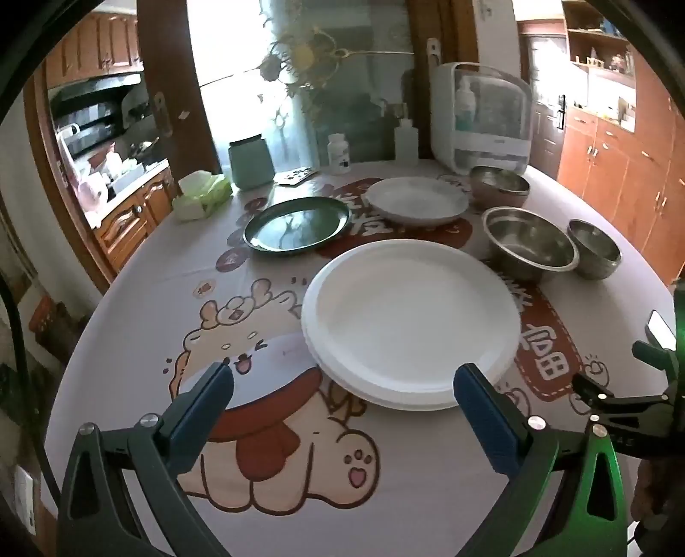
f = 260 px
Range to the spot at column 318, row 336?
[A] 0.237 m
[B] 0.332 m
A
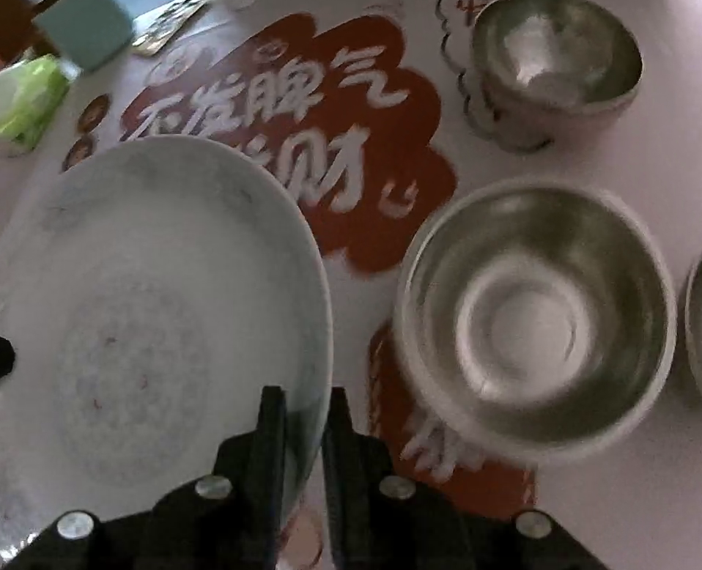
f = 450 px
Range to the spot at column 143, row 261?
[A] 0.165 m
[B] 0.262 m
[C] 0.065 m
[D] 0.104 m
A
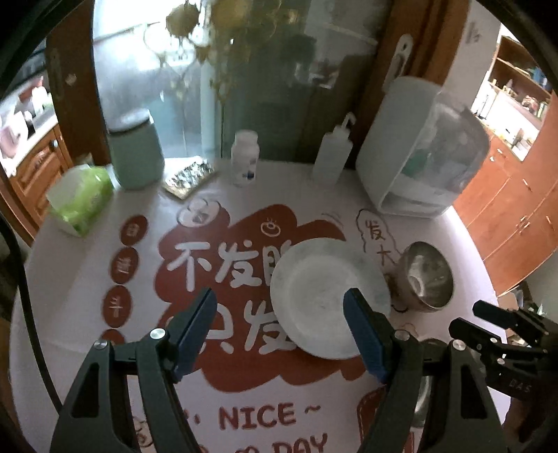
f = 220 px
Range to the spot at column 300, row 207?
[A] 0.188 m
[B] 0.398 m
B
